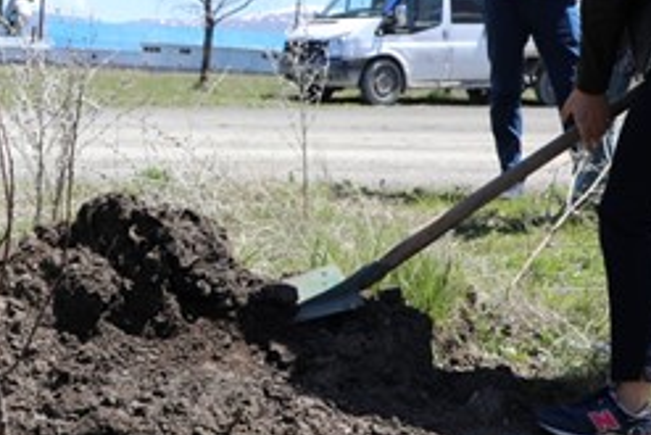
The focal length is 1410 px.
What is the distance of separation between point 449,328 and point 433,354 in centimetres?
23

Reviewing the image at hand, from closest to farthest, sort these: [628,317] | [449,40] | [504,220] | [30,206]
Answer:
[628,317] < [30,206] < [504,220] < [449,40]

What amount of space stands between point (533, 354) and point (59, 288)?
143cm

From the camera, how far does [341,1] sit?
2033 centimetres

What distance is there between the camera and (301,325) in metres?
3.98

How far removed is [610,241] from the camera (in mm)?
3590

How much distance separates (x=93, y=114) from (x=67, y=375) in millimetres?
1685

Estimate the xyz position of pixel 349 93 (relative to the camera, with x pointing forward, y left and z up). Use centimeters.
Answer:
(2168, -36, 190)

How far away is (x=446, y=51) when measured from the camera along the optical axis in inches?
774

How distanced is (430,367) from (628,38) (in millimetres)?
1038

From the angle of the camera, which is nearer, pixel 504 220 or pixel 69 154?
pixel 69 154

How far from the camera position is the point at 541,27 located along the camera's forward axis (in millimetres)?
6261

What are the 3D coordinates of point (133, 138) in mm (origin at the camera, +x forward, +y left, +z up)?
(11115, 1527, 627)

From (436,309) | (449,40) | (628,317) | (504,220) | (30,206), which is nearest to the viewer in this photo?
(628,317)

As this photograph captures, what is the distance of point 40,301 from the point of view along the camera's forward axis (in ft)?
12.4

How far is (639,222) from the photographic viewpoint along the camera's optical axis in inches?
139

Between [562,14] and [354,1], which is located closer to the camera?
[562,14]

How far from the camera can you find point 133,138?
11.1m

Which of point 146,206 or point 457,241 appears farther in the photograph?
point 457,241

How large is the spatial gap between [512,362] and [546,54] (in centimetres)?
248

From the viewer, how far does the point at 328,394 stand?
3.59 meters

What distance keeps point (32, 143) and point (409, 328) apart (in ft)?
4.21

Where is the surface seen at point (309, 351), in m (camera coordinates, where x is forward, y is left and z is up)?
(3.83, 0.04, -0.36)
